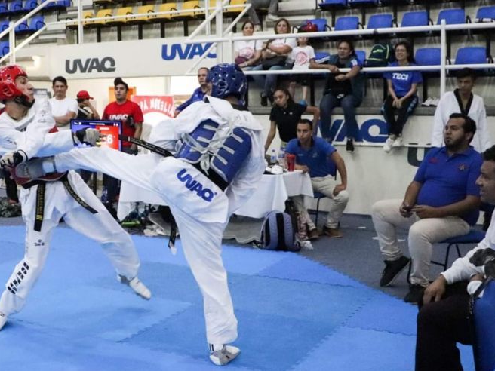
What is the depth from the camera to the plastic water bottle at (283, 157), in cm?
783.4
